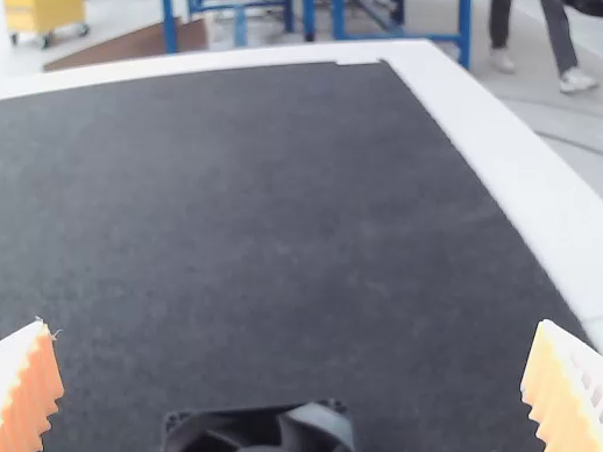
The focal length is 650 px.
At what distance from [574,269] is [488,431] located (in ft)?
0.686

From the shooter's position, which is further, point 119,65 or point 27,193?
point 119,65

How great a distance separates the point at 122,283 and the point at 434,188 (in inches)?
11.57

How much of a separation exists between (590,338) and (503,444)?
13.5 centimetres

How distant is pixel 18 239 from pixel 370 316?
0.320 metres

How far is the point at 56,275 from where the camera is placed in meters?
0.476

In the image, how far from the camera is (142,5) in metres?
5.321

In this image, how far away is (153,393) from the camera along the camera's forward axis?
363mm

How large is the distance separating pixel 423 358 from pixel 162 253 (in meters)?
0.227

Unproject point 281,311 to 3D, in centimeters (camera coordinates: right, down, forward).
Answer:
(-1.4, 5.8, 43.2)

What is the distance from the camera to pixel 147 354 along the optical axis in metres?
0.395

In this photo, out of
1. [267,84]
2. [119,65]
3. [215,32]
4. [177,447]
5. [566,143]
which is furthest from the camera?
[215,32]

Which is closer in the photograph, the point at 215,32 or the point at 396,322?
the point at 396,322

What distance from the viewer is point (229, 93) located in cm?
84.5

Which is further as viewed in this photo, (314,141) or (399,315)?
(314,141)

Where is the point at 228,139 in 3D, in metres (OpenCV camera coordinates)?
(-0.080, -0.096, 0.703)

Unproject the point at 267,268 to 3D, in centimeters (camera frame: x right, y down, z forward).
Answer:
(-2.5, 3.2, 47.9)

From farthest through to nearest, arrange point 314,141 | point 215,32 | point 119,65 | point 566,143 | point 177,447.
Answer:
1. point 215,32
2. point 566,143
3. point 119,65
4. point 314,141
5. point 177,447

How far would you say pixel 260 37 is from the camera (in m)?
4.062

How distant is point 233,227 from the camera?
1.742 feet

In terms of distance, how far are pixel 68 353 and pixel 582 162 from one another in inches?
103.49

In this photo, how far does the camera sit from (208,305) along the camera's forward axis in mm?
438

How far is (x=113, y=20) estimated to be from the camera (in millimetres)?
4860
